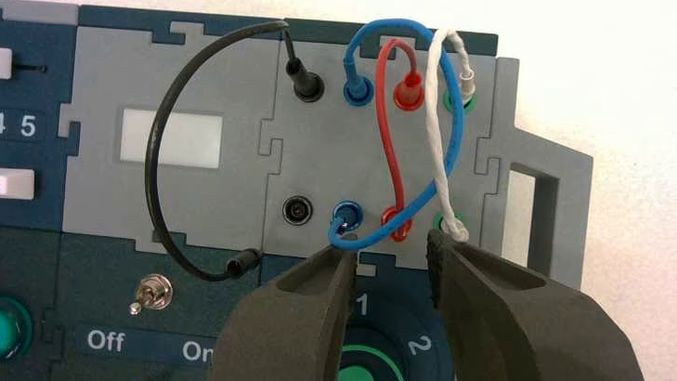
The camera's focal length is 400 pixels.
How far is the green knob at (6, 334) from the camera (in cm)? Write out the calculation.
Real size ≈ 2.9 cm
Endpoints: (6, 297), (6, 359)
Apparent size = 359 − 297 = 62 px
Distance = focal length × real size / apparent size = 400 × 2.9 / 62 = 18.7 cm
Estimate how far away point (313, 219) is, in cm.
18.3
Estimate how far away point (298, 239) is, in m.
0.183
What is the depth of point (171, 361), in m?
0.187
